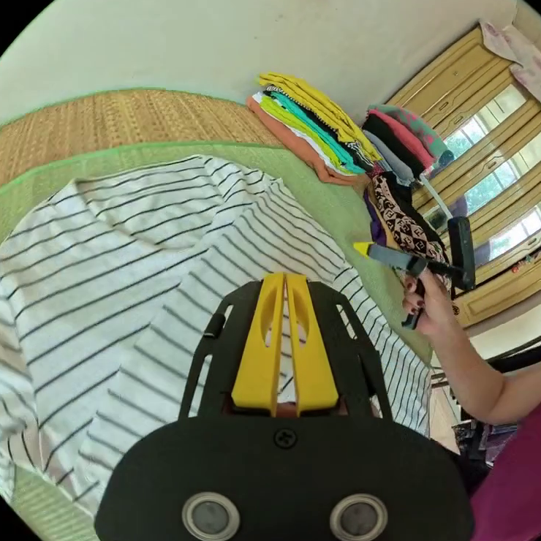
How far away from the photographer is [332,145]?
1.695ft

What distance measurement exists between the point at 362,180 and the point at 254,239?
0.749 meters

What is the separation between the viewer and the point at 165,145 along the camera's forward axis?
32.9 centimetres

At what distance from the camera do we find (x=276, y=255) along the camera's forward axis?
12.80 inches

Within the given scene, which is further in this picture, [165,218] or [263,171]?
[263,171]

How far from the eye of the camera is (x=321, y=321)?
0.087 m

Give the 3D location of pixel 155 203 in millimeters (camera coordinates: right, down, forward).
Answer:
(-165, -97, 263)

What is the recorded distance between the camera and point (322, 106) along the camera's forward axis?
475mm

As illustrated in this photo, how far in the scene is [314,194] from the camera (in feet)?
1.725

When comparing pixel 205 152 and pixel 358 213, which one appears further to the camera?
pixel 358 213

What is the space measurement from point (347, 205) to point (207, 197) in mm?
476

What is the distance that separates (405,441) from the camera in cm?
3.7

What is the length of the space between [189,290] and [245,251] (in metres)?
0.104

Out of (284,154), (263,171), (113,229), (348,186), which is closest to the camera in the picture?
(113,229)

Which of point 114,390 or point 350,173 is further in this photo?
point 350,173

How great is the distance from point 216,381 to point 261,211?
0.337 m

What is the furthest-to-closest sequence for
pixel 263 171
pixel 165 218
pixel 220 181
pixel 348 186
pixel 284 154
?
pixel 348 186, pixel 284 154, pixel 263 171, pixel 220 181, pixel 165 218

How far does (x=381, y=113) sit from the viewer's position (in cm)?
83.1

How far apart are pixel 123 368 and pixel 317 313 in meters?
0.185

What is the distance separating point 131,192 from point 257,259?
21.3 cm

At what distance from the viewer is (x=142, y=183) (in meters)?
0.265

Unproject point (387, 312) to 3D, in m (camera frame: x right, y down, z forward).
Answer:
(0.274, 0.096, 0.425)

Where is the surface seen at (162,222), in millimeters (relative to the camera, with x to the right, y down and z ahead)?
(-146, -66, 256)
